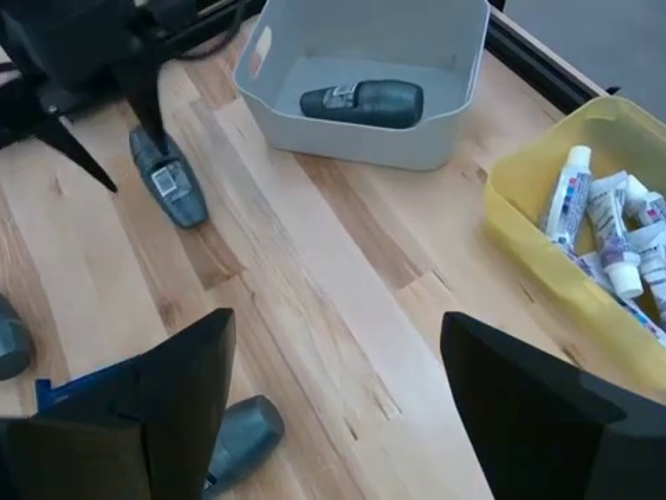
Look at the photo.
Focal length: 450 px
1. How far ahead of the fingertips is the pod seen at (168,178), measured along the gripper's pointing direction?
Something like 30.7 cm.
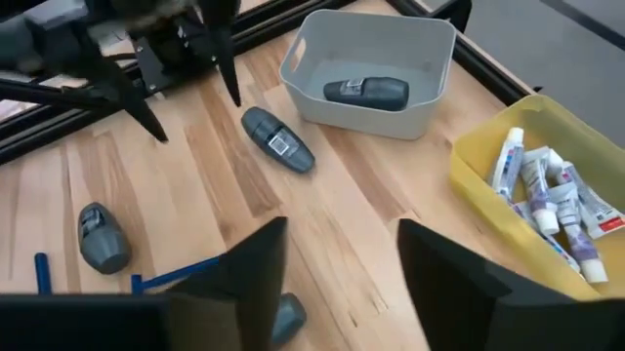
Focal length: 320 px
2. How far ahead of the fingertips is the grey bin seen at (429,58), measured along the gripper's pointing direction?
Something like 36.1 cm.
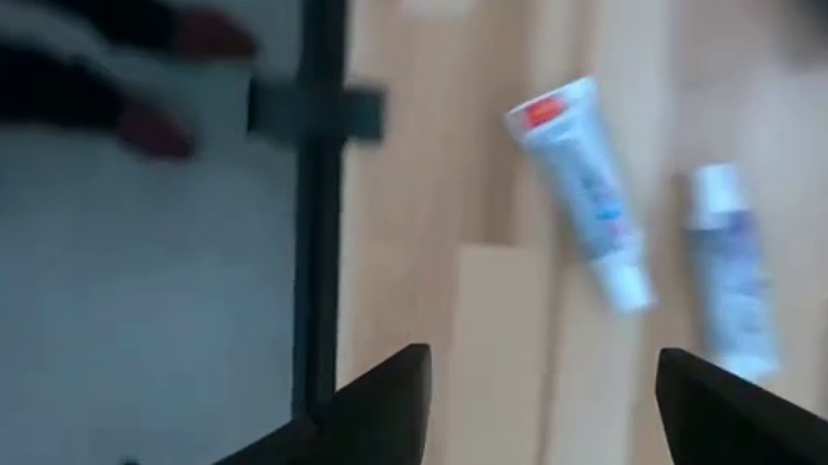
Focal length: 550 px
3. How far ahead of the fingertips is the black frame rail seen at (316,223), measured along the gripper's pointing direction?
Something like 14.9 cm.
